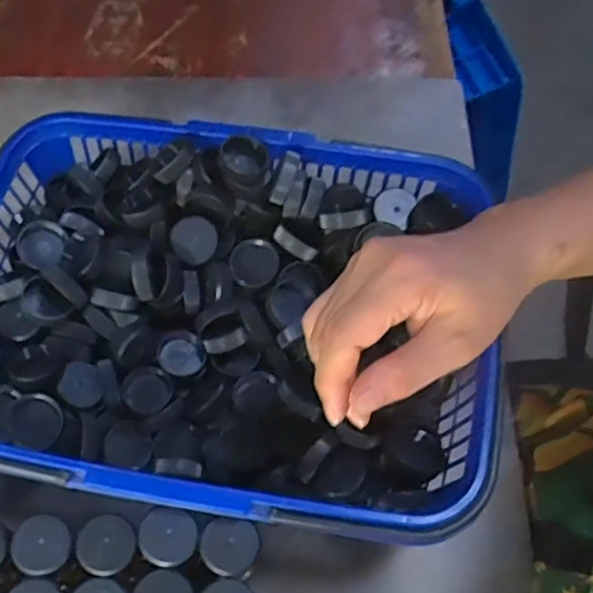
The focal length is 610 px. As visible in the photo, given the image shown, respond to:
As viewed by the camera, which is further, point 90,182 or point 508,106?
point 508,106

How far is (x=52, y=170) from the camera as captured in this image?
472 mm

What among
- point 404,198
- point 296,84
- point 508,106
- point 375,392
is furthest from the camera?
point 508,106

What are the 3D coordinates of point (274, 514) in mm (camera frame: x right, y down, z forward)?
(-12, 119, 324)

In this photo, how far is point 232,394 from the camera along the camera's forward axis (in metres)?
0.418

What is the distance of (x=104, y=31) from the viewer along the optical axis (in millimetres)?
626

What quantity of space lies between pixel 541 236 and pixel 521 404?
23.6cm

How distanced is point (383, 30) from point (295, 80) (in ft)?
0.350

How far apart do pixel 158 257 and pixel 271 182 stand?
9.4 cm

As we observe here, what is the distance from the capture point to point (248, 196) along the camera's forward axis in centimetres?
44.2

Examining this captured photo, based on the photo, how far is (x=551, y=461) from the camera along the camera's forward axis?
0.446 meters

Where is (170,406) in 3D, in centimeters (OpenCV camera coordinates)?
(-8.7, 7.7, 41.3)

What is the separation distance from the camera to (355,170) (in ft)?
1.500

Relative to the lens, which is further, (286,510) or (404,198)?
(404,198)

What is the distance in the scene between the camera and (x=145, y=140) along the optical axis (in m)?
0.457

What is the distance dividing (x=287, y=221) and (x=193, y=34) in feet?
0.947

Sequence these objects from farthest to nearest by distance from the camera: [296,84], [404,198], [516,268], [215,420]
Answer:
[296,84]
[404,198]
[215,420]
[516,268]

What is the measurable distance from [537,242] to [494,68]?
1.778 feet

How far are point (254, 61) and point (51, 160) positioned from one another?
24.3 cm

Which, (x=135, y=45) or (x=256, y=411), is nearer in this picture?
(x=256, y=411)

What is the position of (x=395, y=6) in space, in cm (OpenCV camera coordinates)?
(9.1, -27.8, 65.7)

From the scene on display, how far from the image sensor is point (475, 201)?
17.43 inches

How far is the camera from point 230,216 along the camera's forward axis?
44.8 cm
